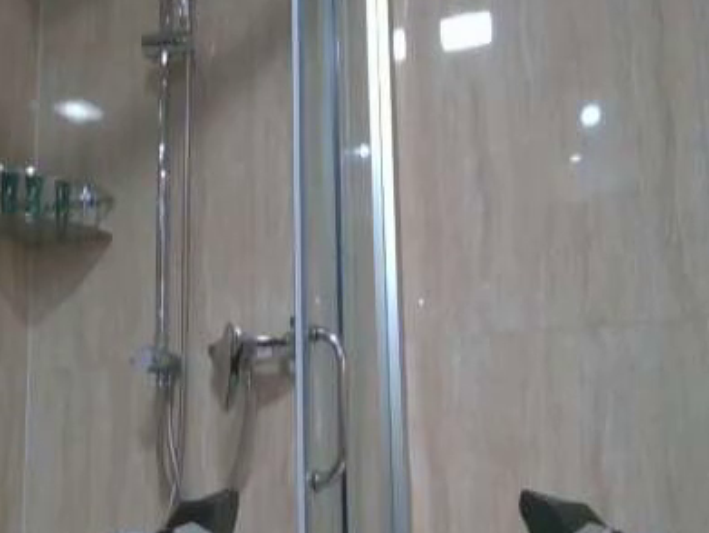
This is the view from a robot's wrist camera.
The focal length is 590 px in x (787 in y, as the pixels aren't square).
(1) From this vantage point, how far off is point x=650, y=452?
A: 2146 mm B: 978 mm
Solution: B
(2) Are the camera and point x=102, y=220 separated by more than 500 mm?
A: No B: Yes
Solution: B
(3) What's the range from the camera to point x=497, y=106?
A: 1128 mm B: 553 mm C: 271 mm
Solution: A
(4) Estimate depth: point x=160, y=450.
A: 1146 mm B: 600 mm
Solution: A
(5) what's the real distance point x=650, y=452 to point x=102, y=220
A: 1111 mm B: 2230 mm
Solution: A
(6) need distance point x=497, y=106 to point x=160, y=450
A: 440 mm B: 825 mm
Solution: B
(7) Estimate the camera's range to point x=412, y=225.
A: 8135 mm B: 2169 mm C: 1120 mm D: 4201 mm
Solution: C
